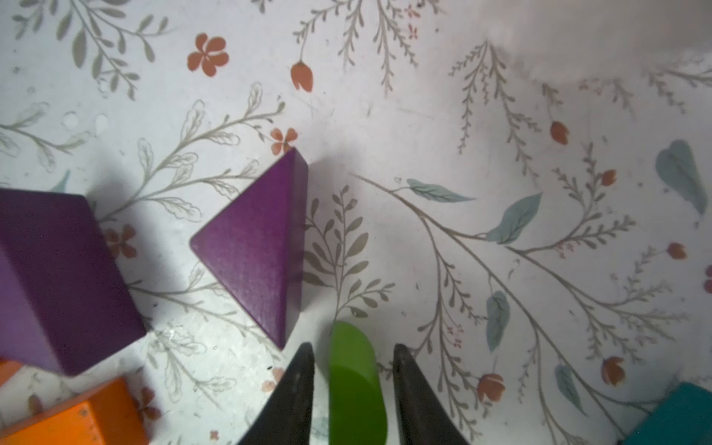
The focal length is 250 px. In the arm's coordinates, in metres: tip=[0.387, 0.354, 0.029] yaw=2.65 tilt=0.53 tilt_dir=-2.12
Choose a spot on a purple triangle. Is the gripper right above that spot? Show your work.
Purple triangle: at (248, 244)
Where the gripper would land: (354, 360)
Error right in the image ~ -0.032 m
Error up in the image ~ 0.042 m
Image right, in the arm's axes = (cos(yaw), sin(yaw)) = (cos(2.65), sin(2.65)) = (-0.882, 0.472)
Image up, in the arm's axes = (-sin(yaw), cos(yaw)) = (-0.472, -0.882)
Move = error right * image right + error up * image up = -0.032 * (-0.882, 0.472) + 0.042 * (-0.472, -0.882) = (0.008, -0.052) m
Target = tip + move = (0.387, 0.354) + (0.008, -0.052) = (0.395, 0.302) m
Distance to move = sqrt(0.008**2 + (-0.052)**2) = 0.053 m
Lined up (within 0.02 m)? 0.053 >= 0.02, so no
